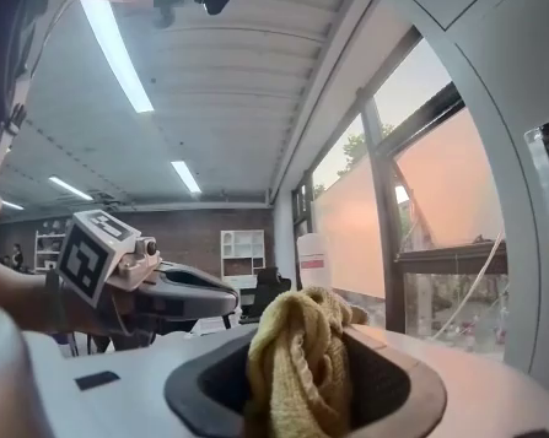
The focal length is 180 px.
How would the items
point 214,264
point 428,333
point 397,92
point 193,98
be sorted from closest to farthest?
1. point 428,333
2. point 397,92
3. point 193,98
4. point 214,264

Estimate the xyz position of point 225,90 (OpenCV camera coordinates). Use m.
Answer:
(-0.564, -1.386, 1.827)

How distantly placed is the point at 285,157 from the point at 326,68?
1603mm

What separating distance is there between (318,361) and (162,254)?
5.100 m

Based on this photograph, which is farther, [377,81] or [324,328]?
[377,81]

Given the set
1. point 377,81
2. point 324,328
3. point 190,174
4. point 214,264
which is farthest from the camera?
point 214,264

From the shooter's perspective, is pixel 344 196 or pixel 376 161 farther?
pixel 344 196

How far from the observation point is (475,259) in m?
0.508

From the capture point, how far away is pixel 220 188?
14.219 ft

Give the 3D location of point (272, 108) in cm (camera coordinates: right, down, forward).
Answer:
(-6.2, -133.8, 211.8)

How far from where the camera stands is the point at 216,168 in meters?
3.464

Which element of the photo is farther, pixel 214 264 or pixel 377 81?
pixel 214 264

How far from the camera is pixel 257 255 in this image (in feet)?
14.221

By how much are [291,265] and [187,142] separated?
284.6cm

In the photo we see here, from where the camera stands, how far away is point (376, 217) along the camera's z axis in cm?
135.1

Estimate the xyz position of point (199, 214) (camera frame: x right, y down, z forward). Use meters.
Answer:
(-1.827, -0.134, 4.497)

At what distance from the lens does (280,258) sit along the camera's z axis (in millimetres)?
3709

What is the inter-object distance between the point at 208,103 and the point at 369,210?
209.6cm

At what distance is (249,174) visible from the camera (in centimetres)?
375.1

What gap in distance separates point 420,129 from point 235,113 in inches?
80.05

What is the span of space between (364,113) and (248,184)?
3.120 meters

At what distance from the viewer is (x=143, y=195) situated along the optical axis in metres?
4.376

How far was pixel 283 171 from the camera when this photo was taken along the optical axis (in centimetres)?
325.1
